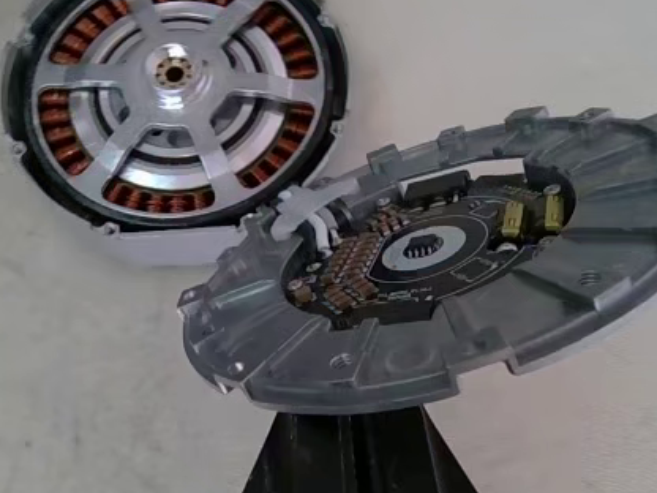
**Is the spot at pixel column 348, row 387 at a shallower depth than the spot at pixel column 16, row 471?**
Yep

**Find the depth of the spot at pixel column 73, row 367.**
16.7 centimetres

**Depth estimate for the spot at pixel column 354, row 203, please.**
12.6 centimetres

**Are the camera and the spot at pixel column 163, row 376 separated by more than 27 centimetres?**
Nope

**Could you work out the distance between the spot at pixel column 518, row 225 and the spot at pixel column 163, row 376?**
11.0 centimetres

**Which is the closer of the two, the spot at pixel column 62, row 255 or the spot at pixel column 518, row 225?**
The spot at pixel column 518, row 225

**How much is the distance from the spot at pixel column 348, row 387 to the spot at pixel column 62, row 255?**
13.6 centimetres

